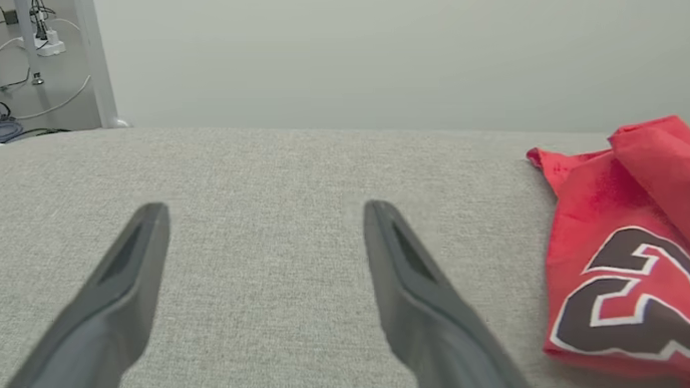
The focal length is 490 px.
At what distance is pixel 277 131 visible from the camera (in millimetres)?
434

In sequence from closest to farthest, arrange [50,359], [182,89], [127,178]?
[50,359]
[127,178]
[182,89]

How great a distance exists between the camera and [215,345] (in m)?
0.226

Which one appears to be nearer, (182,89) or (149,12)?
(149,12)

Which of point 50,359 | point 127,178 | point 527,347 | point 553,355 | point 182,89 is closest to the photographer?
point 50,359

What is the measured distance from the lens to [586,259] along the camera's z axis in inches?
10.05

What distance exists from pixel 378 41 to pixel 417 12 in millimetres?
56

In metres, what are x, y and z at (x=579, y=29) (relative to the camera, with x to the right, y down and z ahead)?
(0.273, -0.196, 0.634)

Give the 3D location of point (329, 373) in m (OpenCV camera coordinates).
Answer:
(-0.007, 0.080, 0.221)

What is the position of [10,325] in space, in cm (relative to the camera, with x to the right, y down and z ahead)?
(-17.3, 6.9, 22.6)

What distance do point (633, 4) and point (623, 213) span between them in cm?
44.7

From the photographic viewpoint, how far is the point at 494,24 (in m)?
0.626

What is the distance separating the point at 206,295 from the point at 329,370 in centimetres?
7.6

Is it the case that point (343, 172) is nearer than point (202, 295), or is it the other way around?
point (202, 295)

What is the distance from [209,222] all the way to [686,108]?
0.659 meters

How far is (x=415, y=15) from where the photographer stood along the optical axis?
61.4 cm

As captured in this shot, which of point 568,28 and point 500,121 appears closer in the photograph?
point 568,28

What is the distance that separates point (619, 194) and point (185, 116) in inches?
21.80

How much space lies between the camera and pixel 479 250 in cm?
29.4

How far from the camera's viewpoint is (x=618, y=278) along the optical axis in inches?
8.72

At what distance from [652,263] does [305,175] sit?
0.665ft

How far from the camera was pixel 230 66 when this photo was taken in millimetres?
643

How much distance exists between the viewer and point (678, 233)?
0.262 meters
